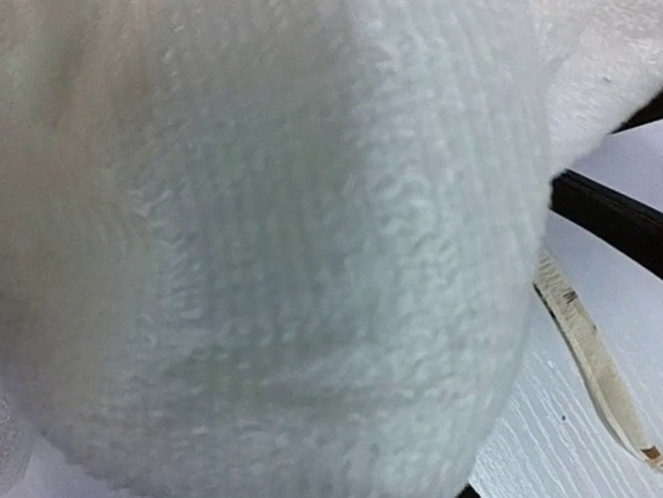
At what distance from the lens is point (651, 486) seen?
146mm

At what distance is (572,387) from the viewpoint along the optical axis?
0.517 ft

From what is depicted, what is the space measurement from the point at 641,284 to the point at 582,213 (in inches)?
3.03

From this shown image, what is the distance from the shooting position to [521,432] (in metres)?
0.15

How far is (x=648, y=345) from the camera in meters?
0.16

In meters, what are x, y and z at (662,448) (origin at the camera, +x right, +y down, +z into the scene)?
(0.134, 0.080, 0.150)

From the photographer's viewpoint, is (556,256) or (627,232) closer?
(627,232)

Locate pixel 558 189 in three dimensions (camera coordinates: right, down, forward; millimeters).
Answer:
(67, -18, 130)

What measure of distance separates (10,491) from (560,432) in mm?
208

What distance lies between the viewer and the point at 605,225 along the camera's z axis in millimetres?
120

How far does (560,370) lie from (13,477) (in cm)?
21.0

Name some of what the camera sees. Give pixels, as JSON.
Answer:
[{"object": "fluffy white cushion", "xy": [254, 211]}]

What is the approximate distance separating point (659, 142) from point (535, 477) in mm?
167

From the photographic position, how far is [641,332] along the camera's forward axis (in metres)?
0.17

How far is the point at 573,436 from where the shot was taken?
152 mm

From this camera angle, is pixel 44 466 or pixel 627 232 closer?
pixel 627 232

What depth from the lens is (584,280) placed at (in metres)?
0.17

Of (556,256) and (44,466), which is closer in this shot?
(44,466)
